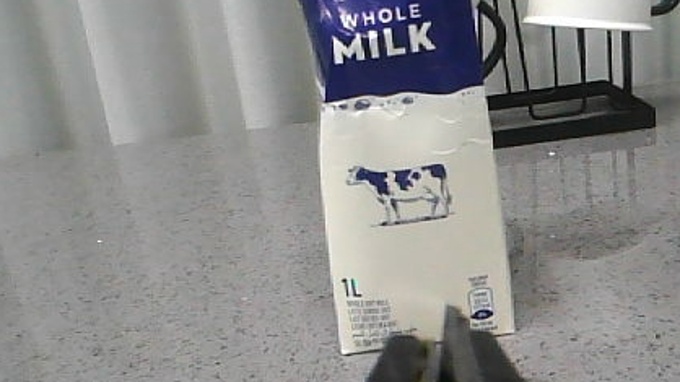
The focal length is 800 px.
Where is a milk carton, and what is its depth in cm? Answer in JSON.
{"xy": [399, 109], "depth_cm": 29.4}
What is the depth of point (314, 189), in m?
0.569
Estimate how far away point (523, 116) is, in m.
0.689
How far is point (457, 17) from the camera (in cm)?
28.7
